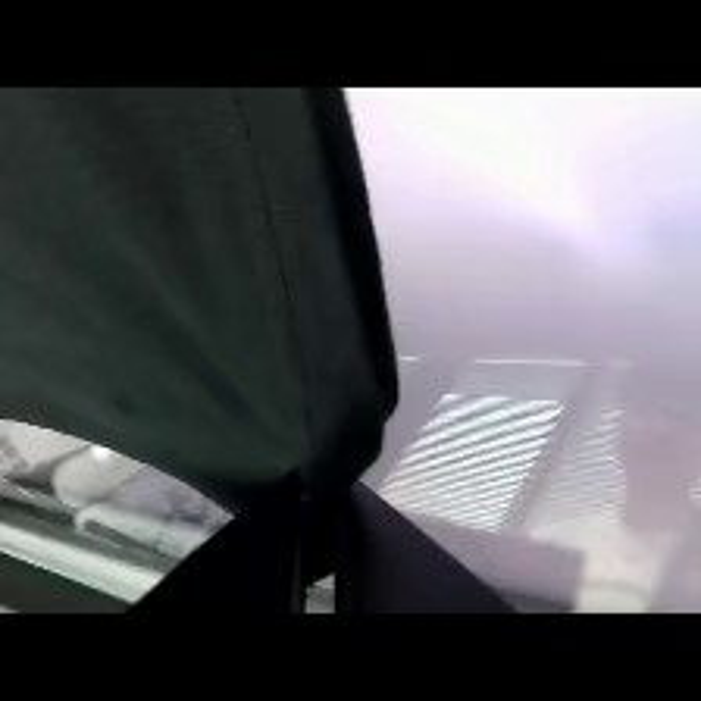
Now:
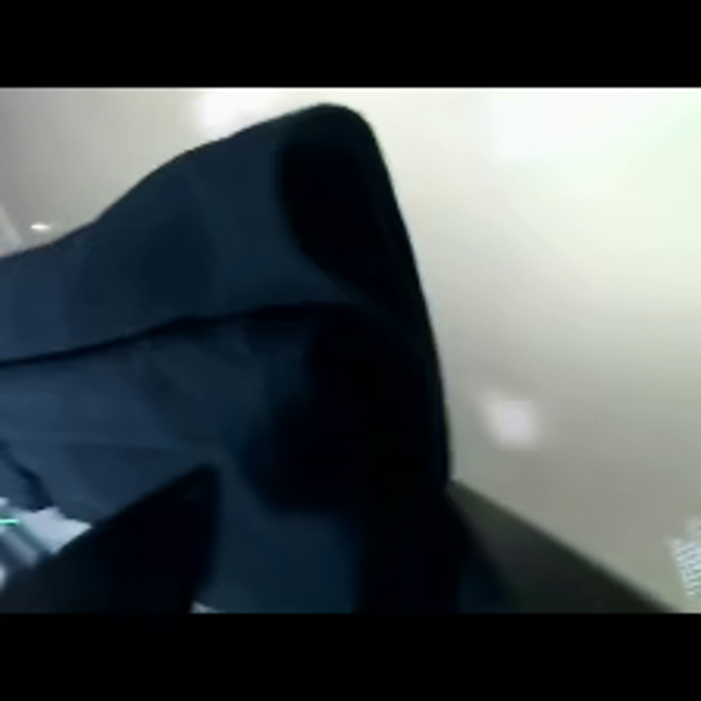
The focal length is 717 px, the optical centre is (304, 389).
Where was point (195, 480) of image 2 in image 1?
on the gripper
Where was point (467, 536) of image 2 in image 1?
on the gripper
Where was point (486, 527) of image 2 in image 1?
on the gripper
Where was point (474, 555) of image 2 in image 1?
on the gripper
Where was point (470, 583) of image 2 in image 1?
on the gripper
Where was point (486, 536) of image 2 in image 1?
on the gripper
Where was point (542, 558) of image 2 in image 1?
on the gripper
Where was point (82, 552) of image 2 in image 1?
on the gripper
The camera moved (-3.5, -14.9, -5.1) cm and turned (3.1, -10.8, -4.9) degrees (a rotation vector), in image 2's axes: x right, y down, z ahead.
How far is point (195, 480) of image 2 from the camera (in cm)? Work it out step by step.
In image 1: it moves with the camera, so can't triangulate
Depth by eye ~ 15.2 cm
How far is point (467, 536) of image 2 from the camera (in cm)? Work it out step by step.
In image 1: it moves with the camera, so can't triangulate
Depth by eye ~ 13.1 cm
